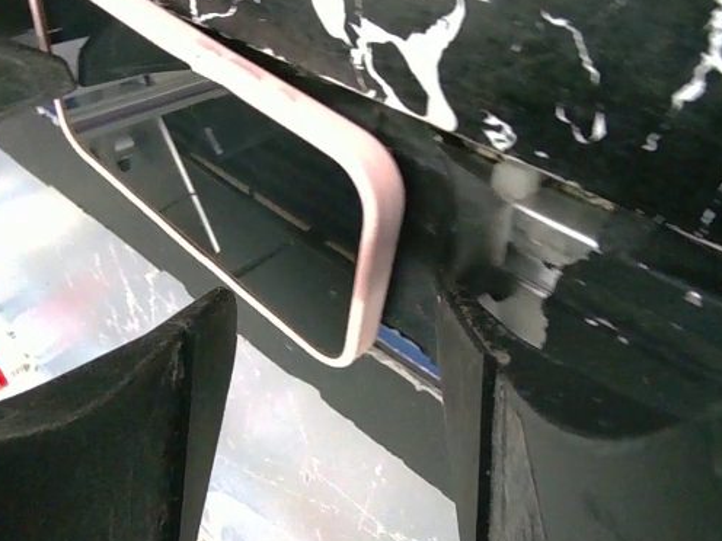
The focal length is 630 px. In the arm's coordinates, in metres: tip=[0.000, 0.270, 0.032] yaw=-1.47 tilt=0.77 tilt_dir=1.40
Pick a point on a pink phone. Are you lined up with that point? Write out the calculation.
Pink phone: pixel (299, 114)
Going straight down, the gripper lands at: (361, 281)
Offset right in the image ≈ -0.020 m
Offset up in the image ≈ 0.038 m
Image right, in the arm's axes = (cos(yaw), sin(yaw)) = (cos(-1.47), sin(-1.47)) = (0.101, -0.995)
Image up, in the arm's axes = (-sin(yaw), cos(yaw)) = (0.995, 0.101)
Move = offset right × image right + offset up × image up = -0.020 × (0.101, -0.995) + 0.038 × (0.995, 0.101) = (0.036, 0.024) m
New position = tip + move = (0.000, 0.270) + (0.036, 0.024) = (0.036, 0.294) m
Distance to move = √(0.036² + 0.024²) = 0.043 m
Lined up (within 0.02 m)? 0.043 ≥ 0.02, so no
